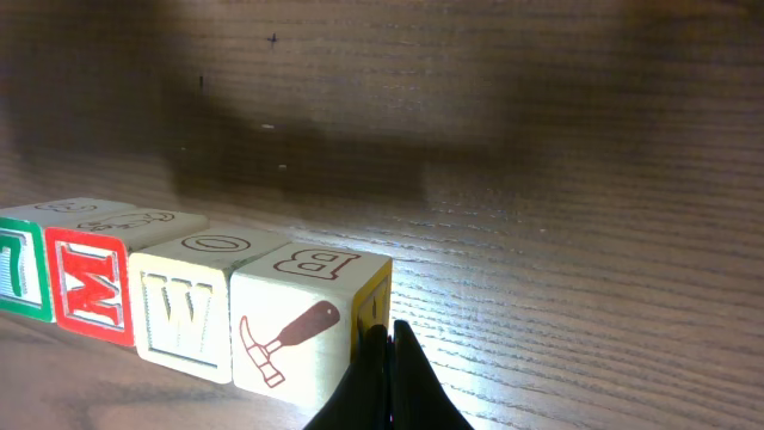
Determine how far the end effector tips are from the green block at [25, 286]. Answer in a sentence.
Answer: The green block at [25, 286] lies roughly 11.0 cm from the fingertips.
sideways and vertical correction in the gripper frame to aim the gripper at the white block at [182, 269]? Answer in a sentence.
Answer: Aligning the claw with the white block at [182, 269] in the end effector's frame takes 4.7 cm left and 2.0 cm up.
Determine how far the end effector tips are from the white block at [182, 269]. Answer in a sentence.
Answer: The white block at [182, 269] lies roughly 5.2 cm from the fingertips.
